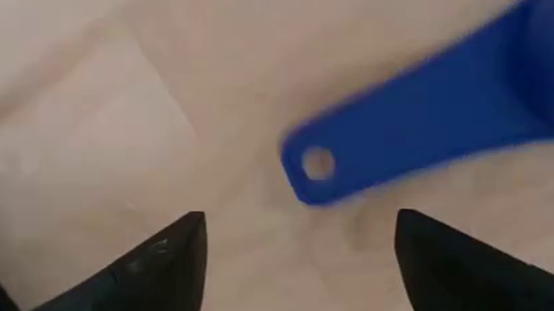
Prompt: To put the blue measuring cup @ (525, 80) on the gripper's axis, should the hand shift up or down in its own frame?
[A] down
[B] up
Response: [B] up

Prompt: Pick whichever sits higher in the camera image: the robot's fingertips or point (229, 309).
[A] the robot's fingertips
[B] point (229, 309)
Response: [A] the robot's fingertips

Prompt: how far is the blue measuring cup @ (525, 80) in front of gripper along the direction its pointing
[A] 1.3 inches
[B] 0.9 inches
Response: [A] 1.3 inches

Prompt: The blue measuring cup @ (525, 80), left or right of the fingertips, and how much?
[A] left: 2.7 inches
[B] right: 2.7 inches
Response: [B] right: 2.7 inches

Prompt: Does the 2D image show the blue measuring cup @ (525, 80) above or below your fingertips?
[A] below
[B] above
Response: [B] above

